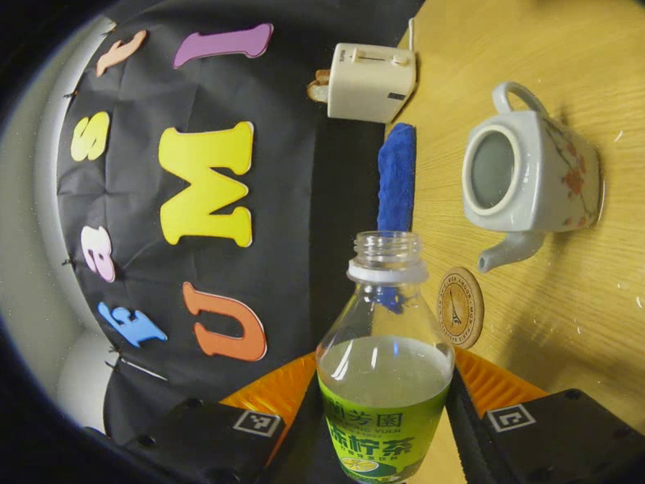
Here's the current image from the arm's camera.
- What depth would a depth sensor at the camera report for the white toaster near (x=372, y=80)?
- 33.0 centimeters.
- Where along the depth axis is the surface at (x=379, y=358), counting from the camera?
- 8.6 centimeters.
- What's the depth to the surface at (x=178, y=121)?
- 54.5 centimeters.
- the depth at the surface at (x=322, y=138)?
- 54.5 centimeters.
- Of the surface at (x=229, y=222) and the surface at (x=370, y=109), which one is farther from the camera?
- The surface at (x=229, y=222).
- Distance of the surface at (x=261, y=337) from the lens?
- 67.1 centimeters.
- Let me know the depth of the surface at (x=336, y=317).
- 63.4 centimeters.
